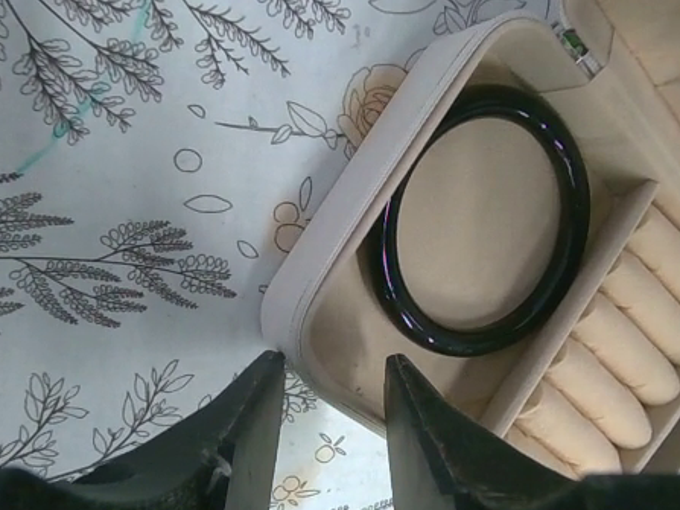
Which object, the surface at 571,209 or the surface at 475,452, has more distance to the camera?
The surface at 571,209
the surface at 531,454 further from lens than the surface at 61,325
Yes
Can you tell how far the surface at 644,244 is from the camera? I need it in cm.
17.6 cm
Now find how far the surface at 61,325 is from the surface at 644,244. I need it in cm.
16.1 cm
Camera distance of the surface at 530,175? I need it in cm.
17.1 cm
